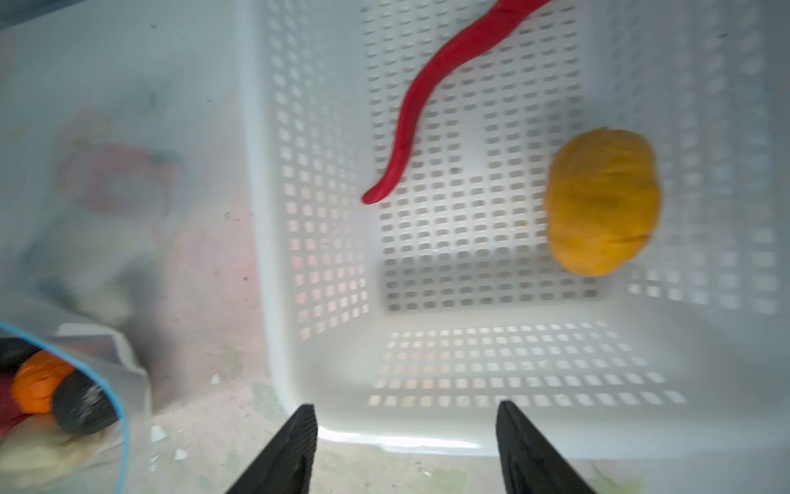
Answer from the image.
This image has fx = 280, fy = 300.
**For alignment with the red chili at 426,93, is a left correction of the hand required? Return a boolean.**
False

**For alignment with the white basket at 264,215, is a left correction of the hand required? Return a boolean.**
True

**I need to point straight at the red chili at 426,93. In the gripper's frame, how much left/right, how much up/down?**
Move 0.9 in right and 3.9 in up.

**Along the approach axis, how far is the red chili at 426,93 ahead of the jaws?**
Estimated 7.8 in.

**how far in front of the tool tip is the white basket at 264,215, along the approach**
3.5 in along the approach axis.

